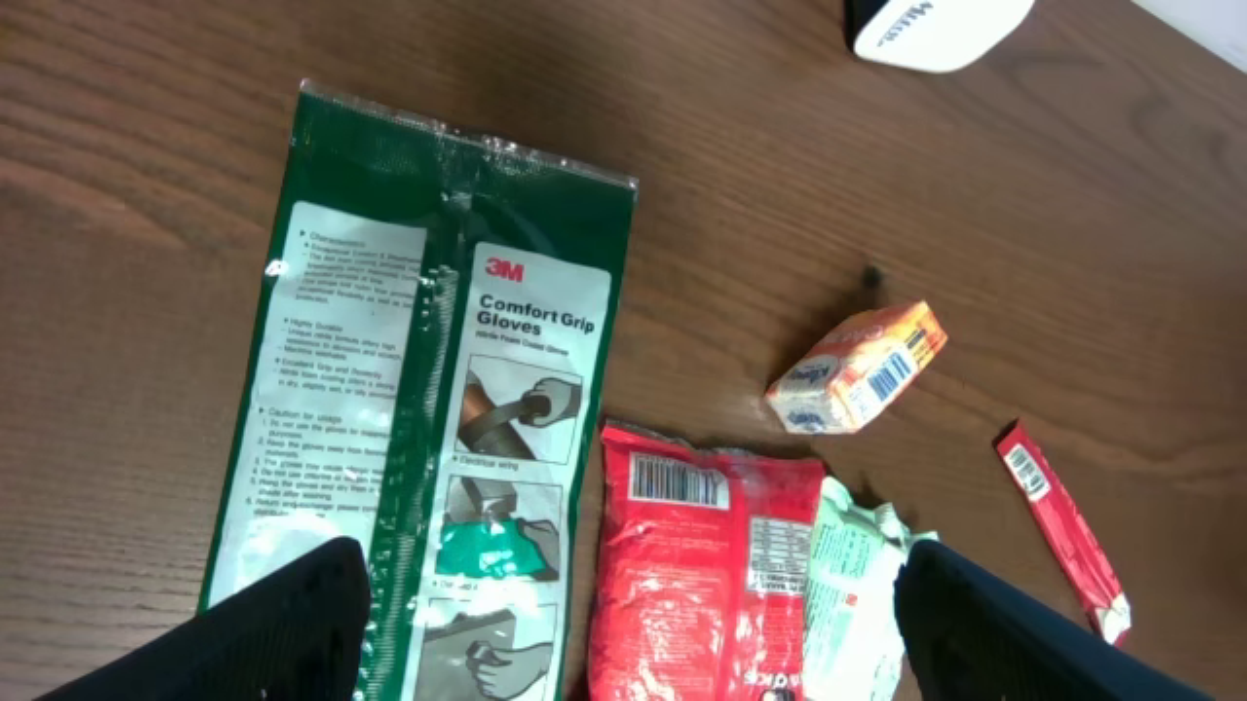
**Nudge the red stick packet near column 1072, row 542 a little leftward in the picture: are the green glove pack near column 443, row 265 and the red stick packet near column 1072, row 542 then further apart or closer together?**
closer together

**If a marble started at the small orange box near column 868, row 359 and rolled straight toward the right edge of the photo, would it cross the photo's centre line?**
no

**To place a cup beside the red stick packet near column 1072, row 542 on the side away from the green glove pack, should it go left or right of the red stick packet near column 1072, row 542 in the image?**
right

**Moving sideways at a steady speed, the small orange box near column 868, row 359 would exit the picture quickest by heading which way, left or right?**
right

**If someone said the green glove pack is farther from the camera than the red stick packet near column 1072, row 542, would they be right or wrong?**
wrong

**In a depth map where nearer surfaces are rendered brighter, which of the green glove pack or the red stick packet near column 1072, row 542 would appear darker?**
the red stick packet

